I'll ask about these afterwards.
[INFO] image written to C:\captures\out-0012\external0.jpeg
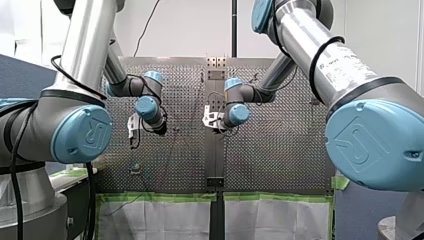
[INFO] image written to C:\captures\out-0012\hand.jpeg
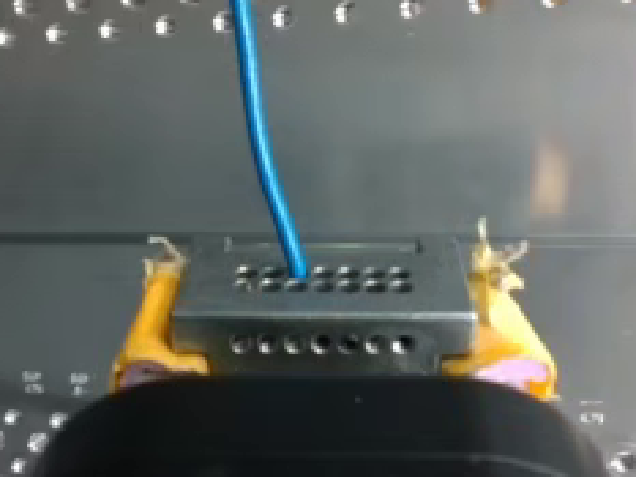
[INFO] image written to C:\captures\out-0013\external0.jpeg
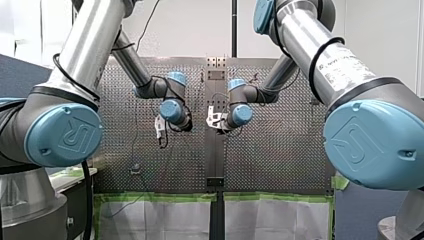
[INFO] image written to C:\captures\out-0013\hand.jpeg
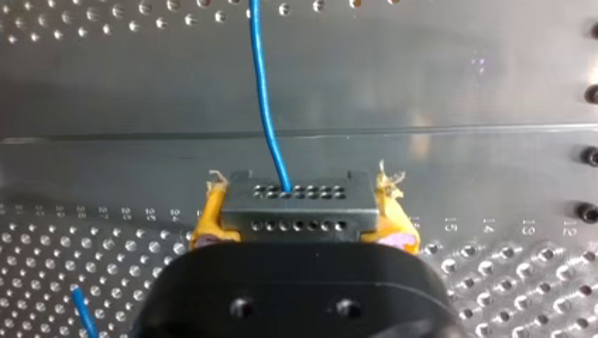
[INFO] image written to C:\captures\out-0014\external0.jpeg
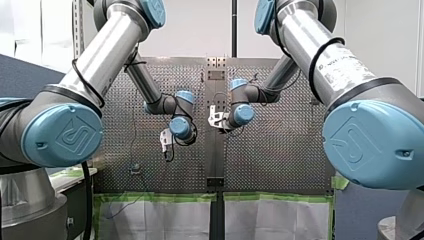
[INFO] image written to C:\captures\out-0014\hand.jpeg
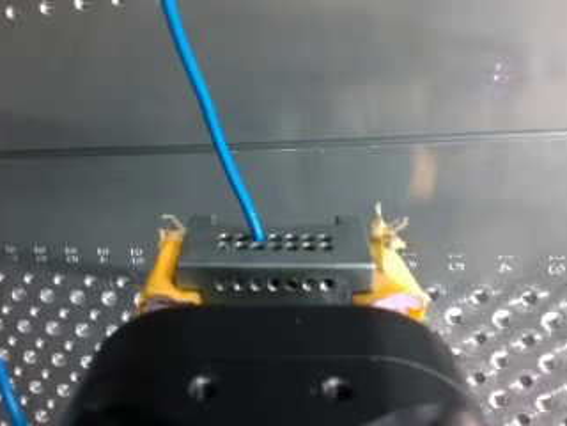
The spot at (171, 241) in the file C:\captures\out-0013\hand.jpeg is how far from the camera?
around 30.5 centimeters
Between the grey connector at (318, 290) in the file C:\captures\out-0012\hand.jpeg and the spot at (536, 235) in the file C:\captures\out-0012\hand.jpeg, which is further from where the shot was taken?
the spot at (536, 235) in the file C:\captures\out-0012\hand.jpeg
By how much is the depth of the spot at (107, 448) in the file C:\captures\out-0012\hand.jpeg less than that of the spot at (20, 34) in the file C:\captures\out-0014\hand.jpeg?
19.2 centimeters
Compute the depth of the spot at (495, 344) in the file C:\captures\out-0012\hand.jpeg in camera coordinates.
around 11.5 centimeters
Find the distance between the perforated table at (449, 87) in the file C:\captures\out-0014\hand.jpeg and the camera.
around 22.3 centimeters
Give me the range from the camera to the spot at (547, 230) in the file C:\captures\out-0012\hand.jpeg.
around 24.8 centimeters
